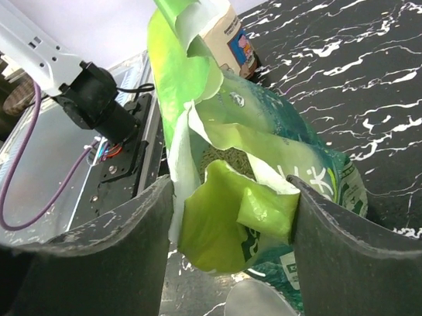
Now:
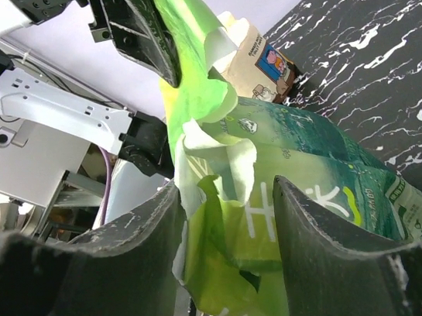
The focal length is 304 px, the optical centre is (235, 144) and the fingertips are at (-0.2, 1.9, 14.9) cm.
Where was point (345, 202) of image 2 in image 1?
[330, 181]
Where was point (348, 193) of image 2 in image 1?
[331, 173]
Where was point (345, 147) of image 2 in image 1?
[307, 132]
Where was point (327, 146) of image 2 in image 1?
[296, 129]
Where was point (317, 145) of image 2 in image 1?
[289, 127]
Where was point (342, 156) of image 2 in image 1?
[307, 140]
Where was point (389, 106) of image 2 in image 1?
[341, 110]
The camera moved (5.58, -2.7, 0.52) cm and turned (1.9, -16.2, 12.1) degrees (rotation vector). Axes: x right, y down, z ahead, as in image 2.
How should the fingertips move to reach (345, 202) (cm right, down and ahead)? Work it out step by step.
Same point in image 1: (330, 181)
Lens distortion: small
Corrected for the turn = (330, 181) rotated by (-1.9, 16.2, -12.1) degrees = (445, 164)
Disparity in x = 445 - 345 = 100 px
Pixels from centre = 445 - 235 = 210 px
Depth = (focal length × move right - pixels from centre × move ahead) / disparity = (304 × 5.58 - 210 × 0.52) / 100 = (1696.32 - 109.2) / 100 = 1587.12 / 100 = 15.9 cm
Right of the camera = (x - centre x) × depth / focal length = (345 - 235) × 15.9 / 304 = 5.8 cm
Down from the camera = (y - centre y) × depth / focal length = (202 - 144) × 15.9 / 304 = 3.0 cm
From the fingertips = (right, down, depth) - fingertips = (5.8, 3.0, 15.9) - (-0.2, 1.9, 14.9) = (6.0, 1.1, 1.0) cm
Between the fingers? no
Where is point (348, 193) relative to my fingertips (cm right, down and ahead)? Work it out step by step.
Same point in image 1: (331, 173)
Lens distortion: small
Corrected for the turn = (331, 173) rotated by (-1.9, 16.2, -12.1) degrees = (444, 154)
Disparity in x = 444 - 348 = 96 px
Pixels from centre = 444 - 235 = 209 px
Depth = (focal length × move right - pixels from centre × move ahead) / disparity = (304 × 5.58 - 209 × 0.52) / 96 = (1696.32 - 108.68) / 96 = 1587.64 / 96 = 16.5 cm
Right of the camera = (x - centre x) × depth / focal length = (348 - 235) × 16.5 / 304 = 6.1 cm
Down from the camera = (y - centre y) × depth / focal length = (193 - 144) × 16.5 / 304 = 2.7 cm
From the fingertips = (right, down, depth) - fingertips = (6.1, 2.7, 16.5) - (-0.2, 1.9, 14.9) = (6.3, 0.8, 1.6) cm
Between the fingers? no
